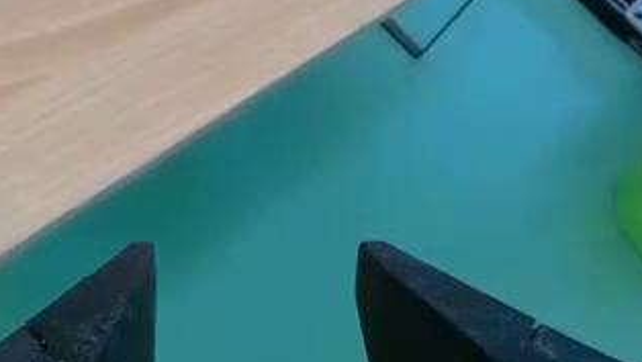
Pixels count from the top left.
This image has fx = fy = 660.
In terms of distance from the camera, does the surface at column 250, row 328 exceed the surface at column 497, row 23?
nope
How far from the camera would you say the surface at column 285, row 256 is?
approx. 16.3 inches
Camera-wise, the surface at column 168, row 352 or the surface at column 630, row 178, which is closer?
the surface at column 168, row 352
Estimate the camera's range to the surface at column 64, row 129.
approx. 8.9 inches
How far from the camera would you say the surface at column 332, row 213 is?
approx. 17.5 inches
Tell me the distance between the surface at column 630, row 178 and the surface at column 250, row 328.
approx. 12.8 inches
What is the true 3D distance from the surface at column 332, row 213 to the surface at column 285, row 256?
approx. 1.9 inches
